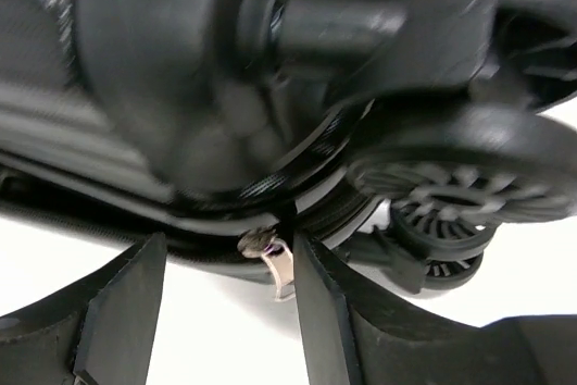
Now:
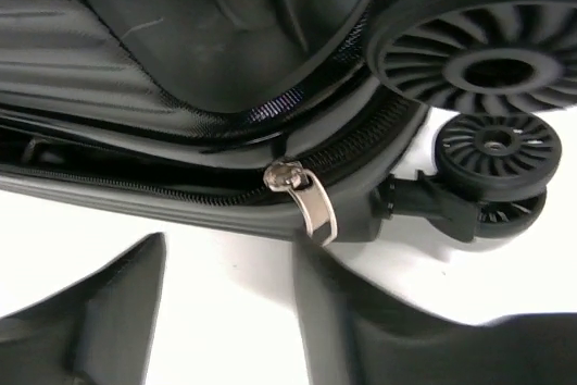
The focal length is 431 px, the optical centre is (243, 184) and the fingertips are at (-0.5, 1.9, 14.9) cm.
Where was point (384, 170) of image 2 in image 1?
[345, 236]
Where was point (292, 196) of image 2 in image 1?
[264, 260]
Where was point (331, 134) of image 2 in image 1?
[305, 209]
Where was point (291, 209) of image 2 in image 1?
[262, 268]
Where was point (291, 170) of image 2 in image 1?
[266, 240]
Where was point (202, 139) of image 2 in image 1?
[186, 208]
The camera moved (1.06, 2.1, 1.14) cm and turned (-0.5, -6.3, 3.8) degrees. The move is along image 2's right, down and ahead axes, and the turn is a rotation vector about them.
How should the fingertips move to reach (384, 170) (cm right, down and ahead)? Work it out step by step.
In image 1: (345, 236)
Lens distortion: small
Corrected for the turn = (345, 236) rotated by (0.5, 6.3, -3.8) degrees = (400, 225)
Shift in y = 225 - 170 = 55 px
Pixels from centre = 225 - 184 = 41 px
Depth = (focal length * move down - pixels from centre * move ahead) / shift = (431 * 2.1 - 41 * 1.14) / 55 = (905.1 - 46.74) / 55 = 858.36 / 55 = 15.6 cm
Right of the camera = (x - centre x) * depth / focal length = (384 - 243) * 15.6 / 431 = 5.1 cm
Down from the camera = (y - centre y) * depth / focal length = (170 - 184) * 15.6 / 431 = -0.5 cm
From the fingertips = (right, down, depth) - fingertips = (5.1, -0.5, 15.6) - (-0.5, 1.9, 14.9) = (5.6, -2.4, 0.7) cm
Would closing now pinch that exact spot? no
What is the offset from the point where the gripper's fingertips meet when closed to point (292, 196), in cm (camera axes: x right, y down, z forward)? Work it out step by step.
In image 1: (264, 260)
Lens distortion: small
Corrected for the turn = (264, 260) rotated by (0.5, 6.3, -3.8) degrees = (317, 254)
Shift in y = 254 - 196 = 58 px
Pixels from centre = 254 - 184 = 70 px
Depth = (focal length * move down - pixels from centre * move ahead) / shift = (431 * 2.1 - 70 * 1.14) / 58 = (905.1 - 79.8) / 58 = 825.3 / 58 = 14.2 cm
Right of the camera = (x - centre x) * depth / focal length = (292 - 243) * 14.2 / 431 = 1.6 cm
Down from the camera = (y - centre y) * depth / focal length = (196 - 184) * 14.2 / 431 = 0.4 cm
From the fingertips = (right, down, depth) - fingertips = (1.6, 0.4, 14.2) - (-0.5, 1.9, 14.9) = (2.1, -1.5, -0.7) cm
Would closing now pinch that exact spot? maybe
